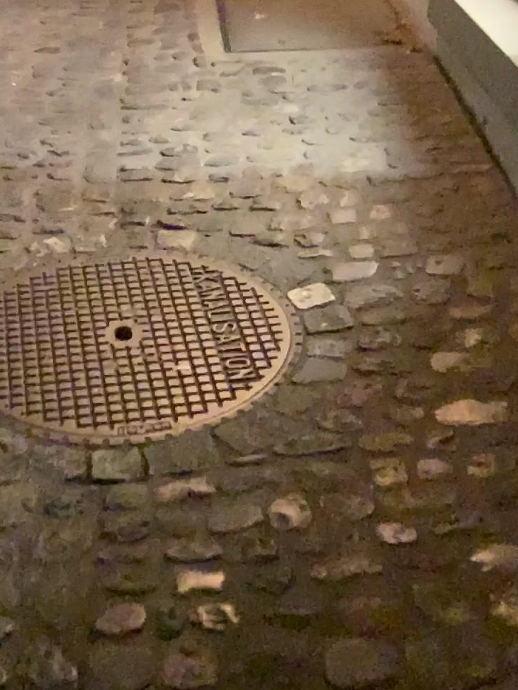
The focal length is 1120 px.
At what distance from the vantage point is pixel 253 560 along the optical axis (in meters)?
1.72

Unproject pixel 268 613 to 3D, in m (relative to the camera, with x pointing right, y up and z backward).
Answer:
(0.01, -0.39, -1.62)

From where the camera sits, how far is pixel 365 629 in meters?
1.59

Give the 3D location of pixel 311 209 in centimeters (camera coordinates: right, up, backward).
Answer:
(13, 33, -275)

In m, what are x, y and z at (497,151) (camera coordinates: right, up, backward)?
(0.60, 0.48, -2.85)

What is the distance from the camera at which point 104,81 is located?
351cm

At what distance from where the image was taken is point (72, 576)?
5.56ft

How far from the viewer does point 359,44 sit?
379 cm

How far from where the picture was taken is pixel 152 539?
177 cm

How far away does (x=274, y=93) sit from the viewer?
3421mm

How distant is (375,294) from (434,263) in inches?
7.3

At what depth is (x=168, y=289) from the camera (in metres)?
2.44

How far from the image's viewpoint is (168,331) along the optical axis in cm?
230
